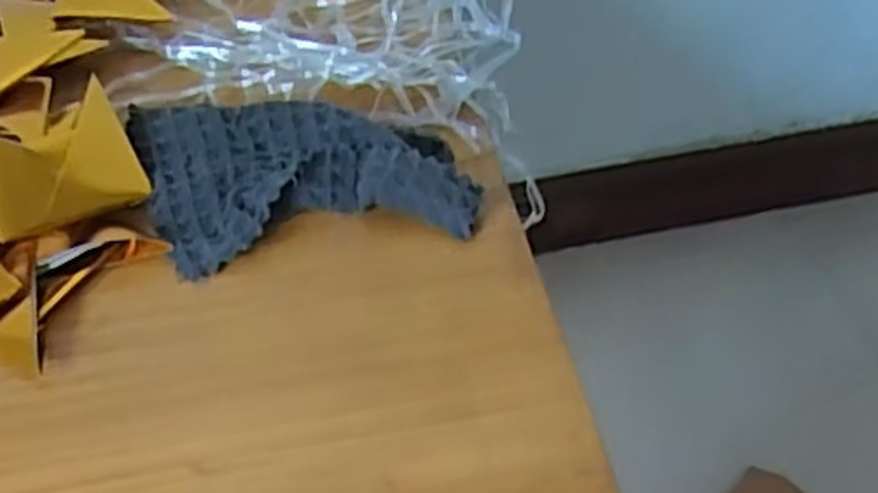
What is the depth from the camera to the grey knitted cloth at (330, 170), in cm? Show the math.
Opposite edges: (154, 232), (475, 183)
Real size parallel to the image plane ≈ 18.1 cm
Apparent size = √((475 − 154)² + (232 − 183)²) = 325 px
Focal length ≈ 980 px
Distance = focal length × real size ÷ apparent size = 980 × 18.1 ÷ 325 = 54.6 cm
